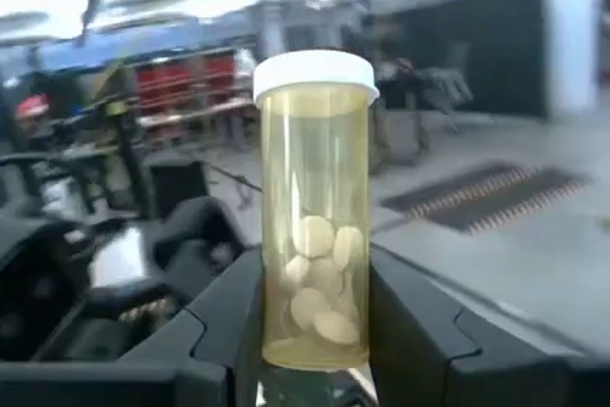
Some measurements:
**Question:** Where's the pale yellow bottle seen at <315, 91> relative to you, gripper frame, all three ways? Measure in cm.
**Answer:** Your fingertips get to the pale yellow bottle seen at <315, 91> if you move the hand 0.0 centimetres to the right, 4.2 centimetres up and 0.2 centimetres back.

